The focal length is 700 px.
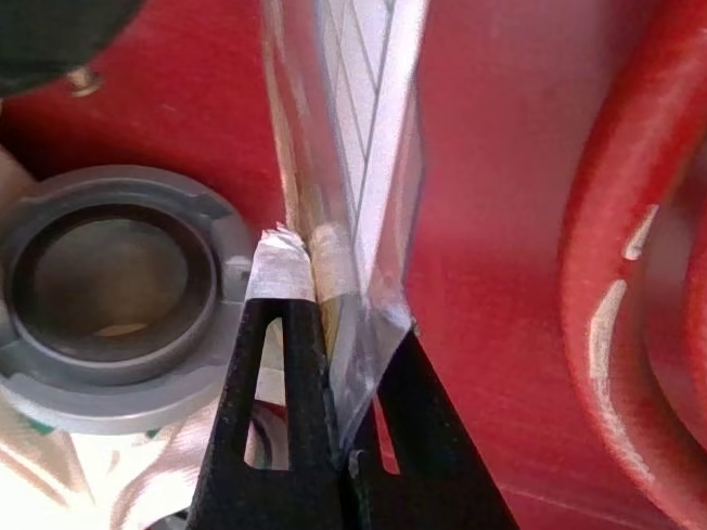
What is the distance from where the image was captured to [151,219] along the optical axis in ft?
0.814

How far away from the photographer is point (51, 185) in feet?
0.814

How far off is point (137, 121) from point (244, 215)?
0.055 metres

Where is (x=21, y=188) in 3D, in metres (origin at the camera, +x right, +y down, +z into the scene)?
(-0.129, -0.030, 0.258)

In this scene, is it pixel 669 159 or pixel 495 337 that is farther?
pixel 495 337

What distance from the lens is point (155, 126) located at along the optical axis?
9.88 inches

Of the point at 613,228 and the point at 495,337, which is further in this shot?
the point at 495,337

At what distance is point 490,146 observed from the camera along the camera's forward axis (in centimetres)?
21.8

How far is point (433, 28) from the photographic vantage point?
7.38 inches

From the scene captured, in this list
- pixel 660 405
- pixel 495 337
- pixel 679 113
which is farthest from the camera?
pixel 495 337

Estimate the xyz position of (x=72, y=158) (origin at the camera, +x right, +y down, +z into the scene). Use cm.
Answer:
(-11.5, -4.4, 27.4)

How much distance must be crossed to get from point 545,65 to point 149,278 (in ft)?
0.469

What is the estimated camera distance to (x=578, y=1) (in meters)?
0.175

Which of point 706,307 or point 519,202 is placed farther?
point 519,202

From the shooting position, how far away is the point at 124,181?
25.4 centimetres

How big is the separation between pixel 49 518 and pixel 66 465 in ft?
0.160

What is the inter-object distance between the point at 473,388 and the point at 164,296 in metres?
0.167

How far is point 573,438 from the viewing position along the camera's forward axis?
36.2 cm

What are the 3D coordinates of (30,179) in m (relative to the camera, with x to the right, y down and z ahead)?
(-0.129, -0.034, 0.265)

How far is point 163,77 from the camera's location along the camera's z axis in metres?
0.231

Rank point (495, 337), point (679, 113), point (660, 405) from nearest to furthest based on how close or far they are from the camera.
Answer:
point (679, 113)
point (660, 405)
point (495, 337)

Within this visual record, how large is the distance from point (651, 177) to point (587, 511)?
343 millimetres

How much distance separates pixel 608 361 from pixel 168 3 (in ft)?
0.510
